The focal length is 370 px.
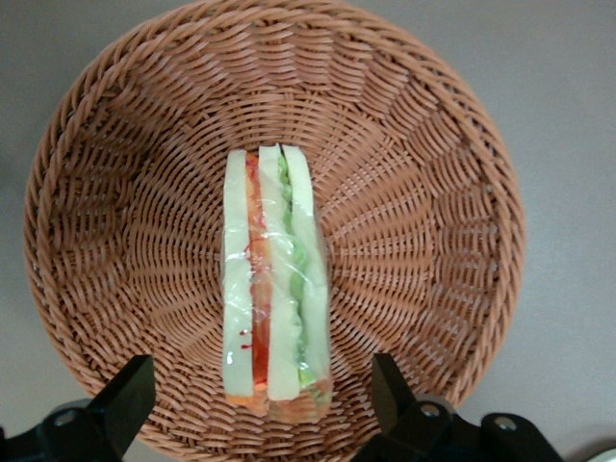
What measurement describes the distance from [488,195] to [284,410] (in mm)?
156

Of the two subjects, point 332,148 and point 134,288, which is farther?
point 134,288

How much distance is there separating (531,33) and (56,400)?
44.8cm

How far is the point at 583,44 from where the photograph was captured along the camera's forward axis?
0.767 feet

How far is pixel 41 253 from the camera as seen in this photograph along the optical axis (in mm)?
219

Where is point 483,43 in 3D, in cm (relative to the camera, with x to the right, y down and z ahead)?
(11.0, -12.2, 23.6)

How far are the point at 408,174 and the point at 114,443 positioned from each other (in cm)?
20.8

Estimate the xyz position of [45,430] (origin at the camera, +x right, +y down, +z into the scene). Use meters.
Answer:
(-0.069, 0.050, 0.096)

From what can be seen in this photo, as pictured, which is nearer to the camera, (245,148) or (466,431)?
(466,431)

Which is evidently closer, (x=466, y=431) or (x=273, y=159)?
(x=466, y=431)

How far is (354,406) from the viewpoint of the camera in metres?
0.262

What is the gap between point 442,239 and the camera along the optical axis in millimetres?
250

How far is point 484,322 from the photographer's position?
0.733ft

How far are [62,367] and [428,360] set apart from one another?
0.947 ft

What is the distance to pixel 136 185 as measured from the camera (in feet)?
0.829

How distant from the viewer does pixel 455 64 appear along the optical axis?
0.785ft

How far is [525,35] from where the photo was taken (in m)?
0.234

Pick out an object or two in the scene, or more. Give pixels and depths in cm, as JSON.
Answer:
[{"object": "basket", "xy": [115, 192], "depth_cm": 25.0}, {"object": "sandwich", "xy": [275, 299], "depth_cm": 16.5}]
